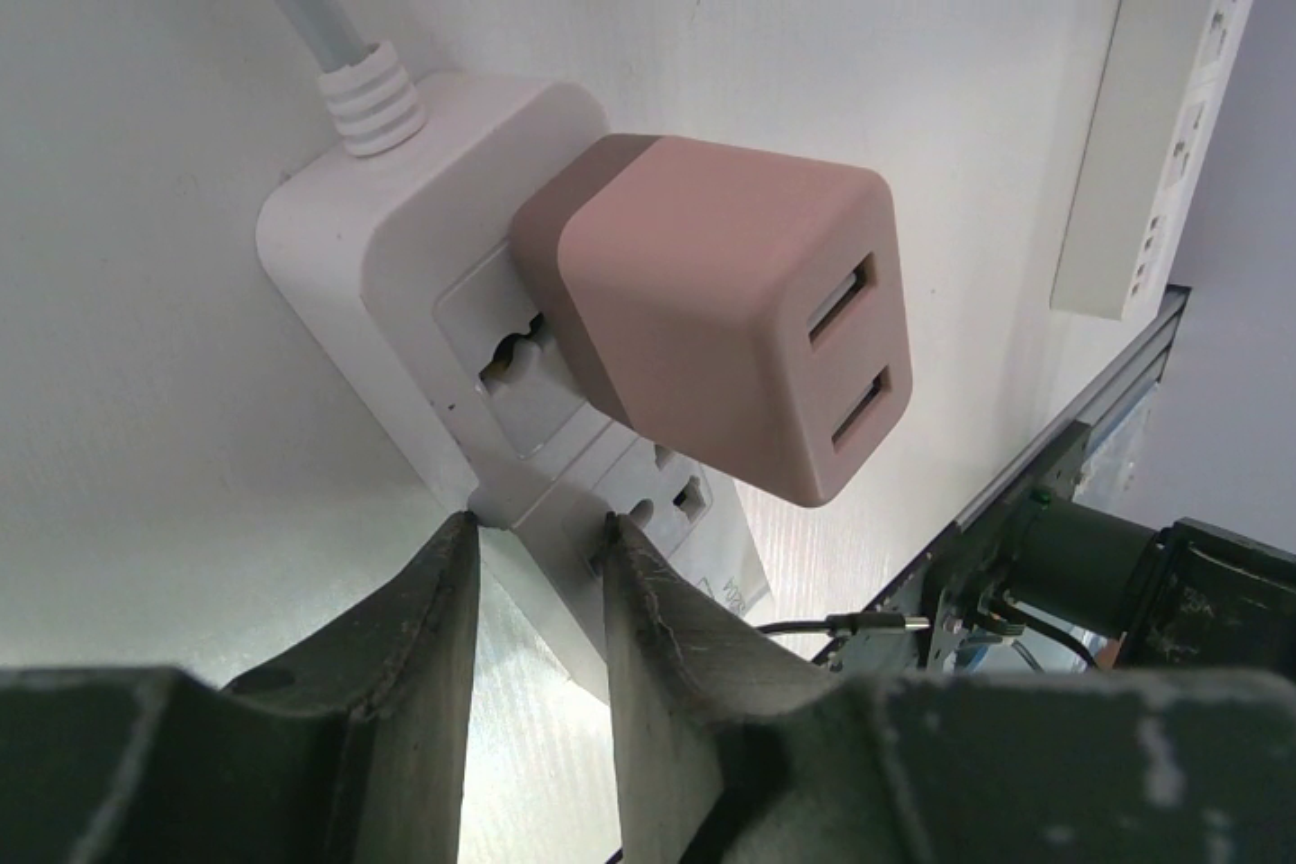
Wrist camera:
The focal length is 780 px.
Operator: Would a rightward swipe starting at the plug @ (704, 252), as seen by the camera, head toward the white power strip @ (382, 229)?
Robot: No.
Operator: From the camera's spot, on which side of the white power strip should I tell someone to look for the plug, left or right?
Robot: Right.
